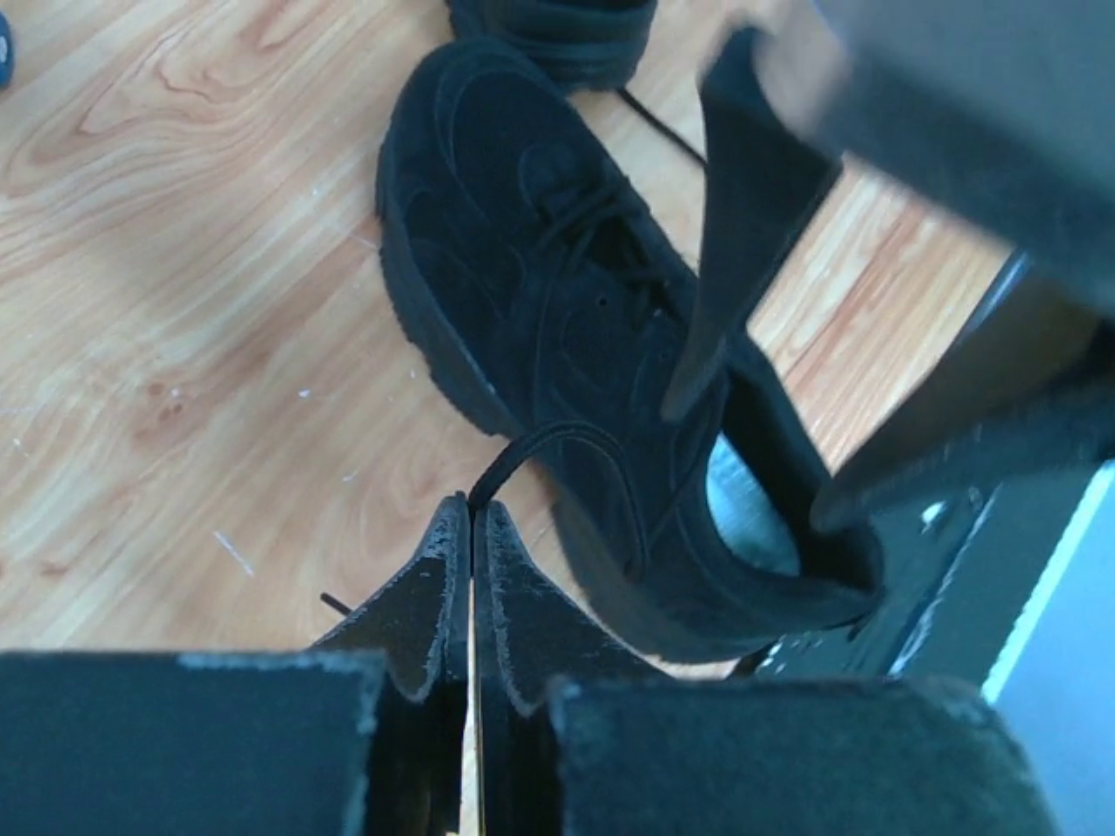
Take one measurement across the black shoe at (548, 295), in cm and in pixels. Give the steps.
Actual size ≈ 25.1 cm
Edge pixels: (404, 87), (783, 634)
Size in the image = √((783 − 404)² + (634 − 87)²) = 665 px
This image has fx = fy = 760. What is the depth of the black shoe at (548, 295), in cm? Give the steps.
Depth = focal length × actual size ÷ size in the image = 760 × 25.1 ÷ 665 = 28.7 cm
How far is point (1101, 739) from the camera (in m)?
0.425
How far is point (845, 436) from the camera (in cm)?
40.0
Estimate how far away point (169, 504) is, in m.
0.298
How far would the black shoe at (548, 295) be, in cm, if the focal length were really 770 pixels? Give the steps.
Depth = focal length × actual size ÷ size in the image = 770 × 25.1 ÷ 665 = 29.1 cm
